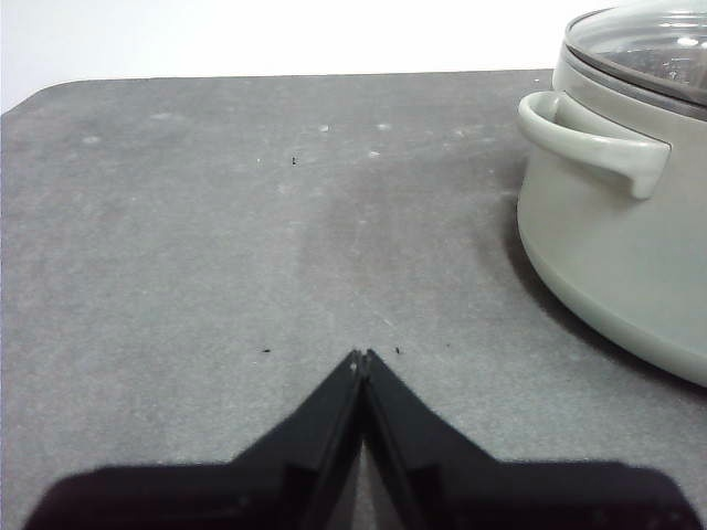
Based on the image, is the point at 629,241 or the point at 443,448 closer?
the point at 443,448

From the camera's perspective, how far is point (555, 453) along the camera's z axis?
0.733 ft

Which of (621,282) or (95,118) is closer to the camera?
(621,282)

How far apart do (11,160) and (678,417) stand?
1.842 ft

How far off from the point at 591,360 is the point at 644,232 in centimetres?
8.1

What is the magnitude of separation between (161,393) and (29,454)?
0.194ft

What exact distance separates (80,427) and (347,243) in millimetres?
196

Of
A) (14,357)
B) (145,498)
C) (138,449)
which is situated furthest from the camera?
(14,357)

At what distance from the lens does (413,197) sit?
0.415m

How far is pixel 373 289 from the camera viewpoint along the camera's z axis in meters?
0.317

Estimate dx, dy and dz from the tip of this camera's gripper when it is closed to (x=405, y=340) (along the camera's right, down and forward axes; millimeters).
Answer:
(25, 15, 147)

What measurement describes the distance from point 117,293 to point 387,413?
0.886 feet

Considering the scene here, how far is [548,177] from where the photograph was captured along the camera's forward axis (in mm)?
270

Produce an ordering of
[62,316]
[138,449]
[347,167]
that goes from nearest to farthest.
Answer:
[138,449]
[62,316]
[347,167]

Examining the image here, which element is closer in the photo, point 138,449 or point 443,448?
point 443,448

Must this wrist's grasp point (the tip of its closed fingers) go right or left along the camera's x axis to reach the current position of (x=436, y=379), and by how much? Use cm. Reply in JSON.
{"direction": "right", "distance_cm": 3.9}

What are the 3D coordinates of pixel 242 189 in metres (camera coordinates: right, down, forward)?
(-0.101, -0.065, 0.427)

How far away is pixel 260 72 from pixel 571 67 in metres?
0.547

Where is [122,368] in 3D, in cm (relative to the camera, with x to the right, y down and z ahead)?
(-12.5, 5.4, 26.4)

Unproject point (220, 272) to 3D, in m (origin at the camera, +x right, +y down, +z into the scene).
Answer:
(-0.093, 0.004, 0.331)

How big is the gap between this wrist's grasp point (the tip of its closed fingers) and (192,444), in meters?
0.133

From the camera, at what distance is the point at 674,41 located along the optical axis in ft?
1.051

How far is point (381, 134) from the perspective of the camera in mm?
526

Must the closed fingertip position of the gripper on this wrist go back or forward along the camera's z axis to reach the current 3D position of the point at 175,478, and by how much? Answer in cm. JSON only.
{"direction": "back", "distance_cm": 7.7}

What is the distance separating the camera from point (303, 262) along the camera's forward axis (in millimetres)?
340

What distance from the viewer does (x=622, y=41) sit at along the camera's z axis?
312mm

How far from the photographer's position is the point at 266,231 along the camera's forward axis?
372 millimetres
